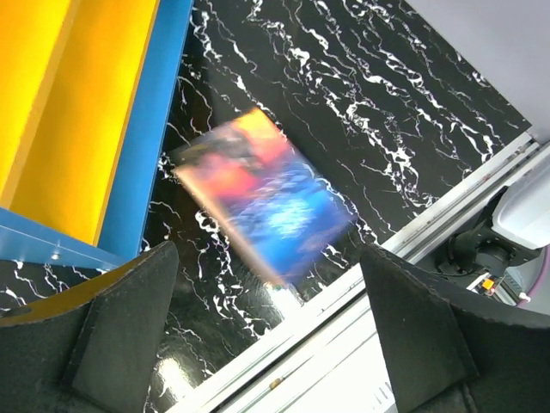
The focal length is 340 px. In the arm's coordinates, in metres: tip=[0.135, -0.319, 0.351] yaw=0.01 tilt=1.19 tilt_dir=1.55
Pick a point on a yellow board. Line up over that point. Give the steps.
Yellow board: at (65, 182)
Spot straight below the gripper: (255, 299)
Error right in the picture ≈ -0.210 m
Error up in the picture ≈ 0.110 m
Picture right, in the arm's axes = (cos(yaw), sin(yaw)) = (cos(0.01), sin(0.01)) = (1.000, 0.010)
Picture up, in the arm's axes = (-sin(yaw), cos(yaw)) = (-0.010, 1.000)
Move = error right * picture right + error up * picture up = -0.210 * (1.000, 0.010) + 0.110 * (-0.010, 1.000) = (-0.211, 0.108) m
New position = tip + move = (0.135, -0.319) + (-0.211, 0.108) = (-0.076, -0.211) m
Length of the move = sqrt((-0.211)^2 + 0.108^2) = 0.237 m
Already lined up (within 0.02 m)? 0.237 >= 0.02, so no
